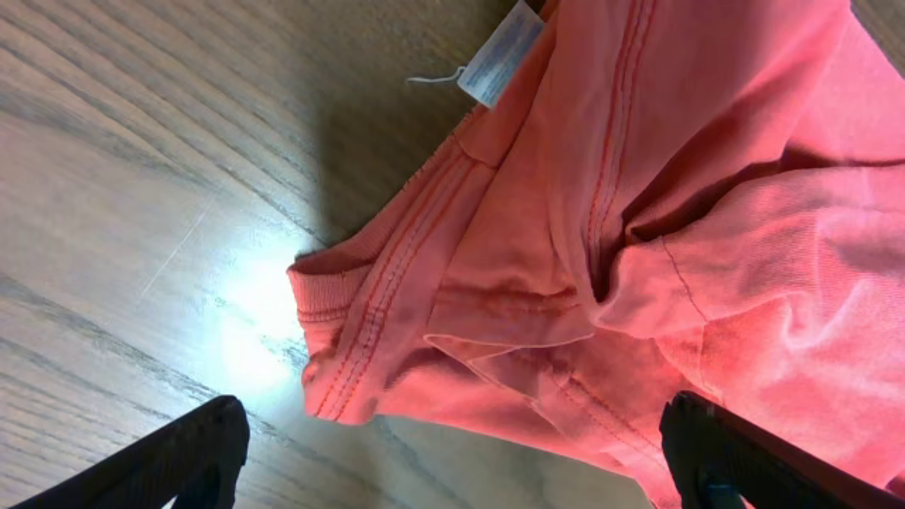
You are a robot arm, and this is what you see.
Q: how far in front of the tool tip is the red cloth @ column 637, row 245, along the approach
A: around 6.7 centimetres
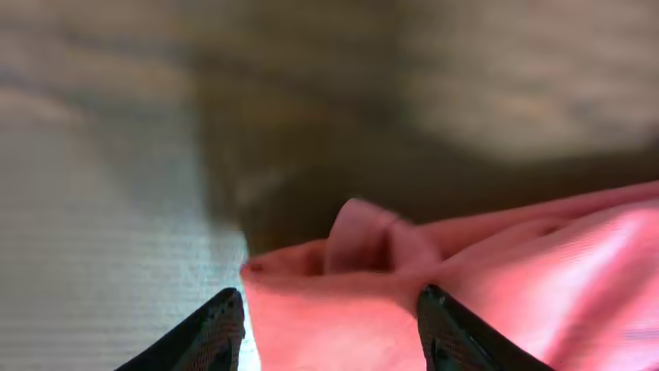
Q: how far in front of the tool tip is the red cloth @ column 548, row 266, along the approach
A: around 2.0 centimetres
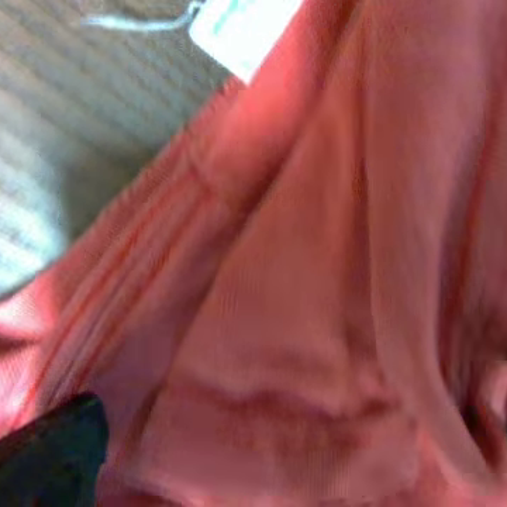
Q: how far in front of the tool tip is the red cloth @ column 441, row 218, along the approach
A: around 0.7 centimetres
